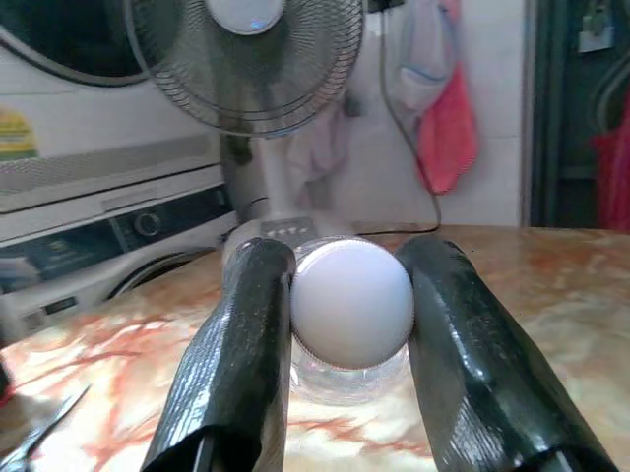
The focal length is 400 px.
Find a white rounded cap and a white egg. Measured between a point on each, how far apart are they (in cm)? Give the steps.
White rounded cap: pixel (241, 17), depth ≈ 52.9 cm
White egg: pixel (350, 289), depth ≈ 8.6 cm
Gap in the image plane ≈ 32.0 cm
Depth gap = 52.9 − 8.6 = 44.3 cm
Straight-line distance = √(gap in the image plane² + depth gap²) = √(32.0² + 44.3²) = 54.6 cm
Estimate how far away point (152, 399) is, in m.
0.39
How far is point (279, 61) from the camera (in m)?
0.61
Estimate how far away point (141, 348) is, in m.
0.49
